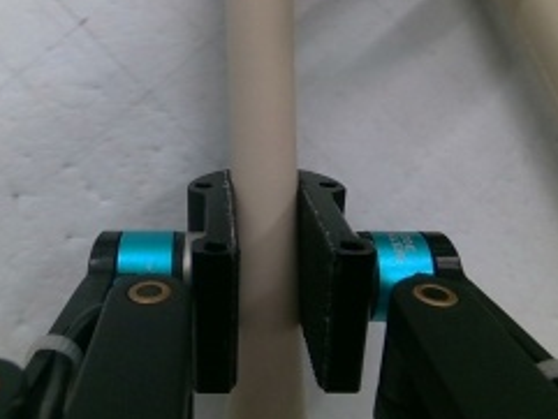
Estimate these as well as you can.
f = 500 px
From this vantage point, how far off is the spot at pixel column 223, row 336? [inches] The spot at pixel column 223, row 336 sits about 2.9 inches away.
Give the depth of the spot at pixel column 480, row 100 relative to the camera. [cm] The spot at pixel column 480, row 100 sits about 13.0 centimetres away.
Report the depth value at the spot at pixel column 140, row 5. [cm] It's roughly 11.6 centimetres from the lens.
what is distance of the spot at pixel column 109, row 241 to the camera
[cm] Somewhere near 7.6 centimetres.
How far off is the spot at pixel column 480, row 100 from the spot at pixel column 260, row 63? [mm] I get 68 millimetres.
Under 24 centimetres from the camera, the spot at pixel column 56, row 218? Yep.
